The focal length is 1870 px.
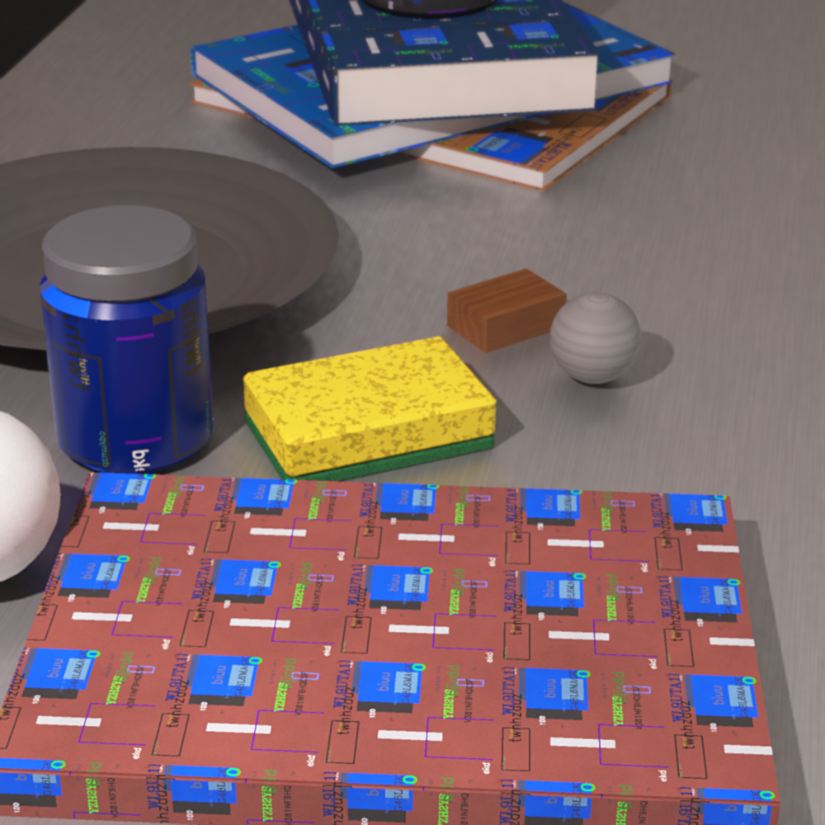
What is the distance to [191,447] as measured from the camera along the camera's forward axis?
0.757 meters

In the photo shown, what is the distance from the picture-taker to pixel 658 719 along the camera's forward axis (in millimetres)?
600

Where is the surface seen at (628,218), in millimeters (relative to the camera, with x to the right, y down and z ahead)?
(112, -101, 967)

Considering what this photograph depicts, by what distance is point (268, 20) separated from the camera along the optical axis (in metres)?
1.222

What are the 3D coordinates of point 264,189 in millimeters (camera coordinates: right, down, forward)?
(-75, -114, 952)

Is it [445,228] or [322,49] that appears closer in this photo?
[445,228]

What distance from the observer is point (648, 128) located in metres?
1.071

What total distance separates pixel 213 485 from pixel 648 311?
10.28 inches

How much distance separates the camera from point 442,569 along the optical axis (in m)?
0.670

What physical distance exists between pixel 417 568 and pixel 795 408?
0.720 feet

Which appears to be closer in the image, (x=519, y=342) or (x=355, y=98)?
(x=519, y=342)

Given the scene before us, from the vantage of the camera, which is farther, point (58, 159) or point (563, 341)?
point (58, 159)

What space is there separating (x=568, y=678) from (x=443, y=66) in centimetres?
46.0

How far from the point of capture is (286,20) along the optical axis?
1.222m

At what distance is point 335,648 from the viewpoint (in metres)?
0.630

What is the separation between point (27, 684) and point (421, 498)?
6.73 inches

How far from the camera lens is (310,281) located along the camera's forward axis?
85.5 cm
